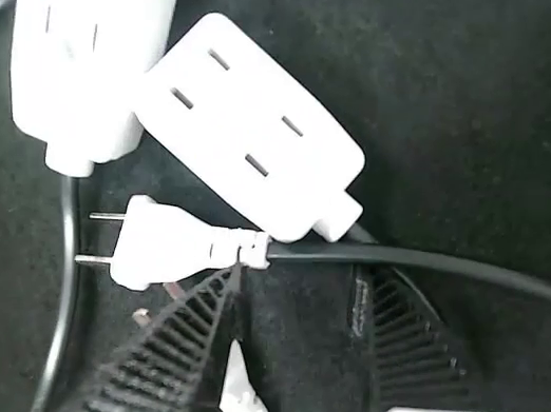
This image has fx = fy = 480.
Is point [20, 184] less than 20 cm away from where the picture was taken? Yes.
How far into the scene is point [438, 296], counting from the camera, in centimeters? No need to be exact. 12 cm.
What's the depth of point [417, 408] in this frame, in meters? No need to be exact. It's about 0.08 m away.
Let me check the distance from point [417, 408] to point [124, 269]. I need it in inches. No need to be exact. The distance is about 3 in.
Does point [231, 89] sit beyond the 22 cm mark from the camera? No.
